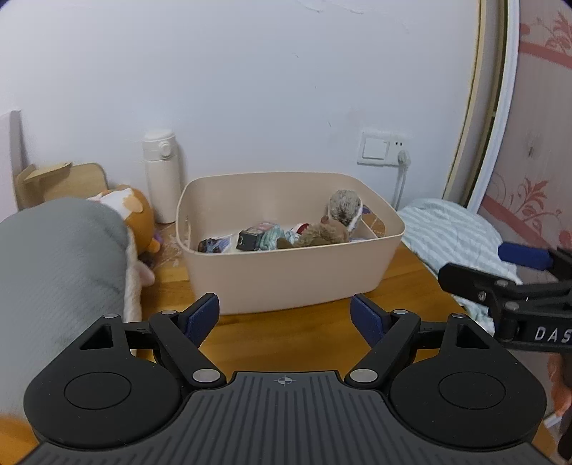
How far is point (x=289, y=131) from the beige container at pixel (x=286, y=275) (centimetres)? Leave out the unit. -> 35.9
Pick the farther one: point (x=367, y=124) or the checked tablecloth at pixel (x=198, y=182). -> checked tablecloth not found
